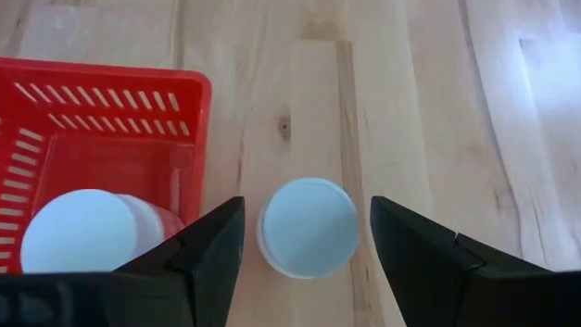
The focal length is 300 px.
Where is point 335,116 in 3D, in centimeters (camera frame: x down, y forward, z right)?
(-3.1, 20.0, 3.0)

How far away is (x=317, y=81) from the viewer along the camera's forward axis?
205 millimetres

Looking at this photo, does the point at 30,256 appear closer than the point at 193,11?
Yes

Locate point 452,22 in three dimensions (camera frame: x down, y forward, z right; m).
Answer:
(-0.108, 0.230, 0.125)

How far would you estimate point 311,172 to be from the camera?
18.8 cm

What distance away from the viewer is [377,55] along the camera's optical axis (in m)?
0.22

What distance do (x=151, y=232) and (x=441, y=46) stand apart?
22.8 cm

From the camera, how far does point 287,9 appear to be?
21.8 cm

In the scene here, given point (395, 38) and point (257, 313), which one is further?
point (395, 38)

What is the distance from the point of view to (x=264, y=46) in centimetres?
20.8

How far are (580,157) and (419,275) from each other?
8.51 inches

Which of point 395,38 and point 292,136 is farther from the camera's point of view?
point 395,38

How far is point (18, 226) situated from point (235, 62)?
155mm

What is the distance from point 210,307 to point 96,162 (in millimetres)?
146

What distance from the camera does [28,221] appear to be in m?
0.16

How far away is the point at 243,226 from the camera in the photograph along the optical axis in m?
0.10

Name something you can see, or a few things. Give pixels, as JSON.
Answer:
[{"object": "round white cap", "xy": [309, 227]}]

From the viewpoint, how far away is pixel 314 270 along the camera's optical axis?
0.10 metres
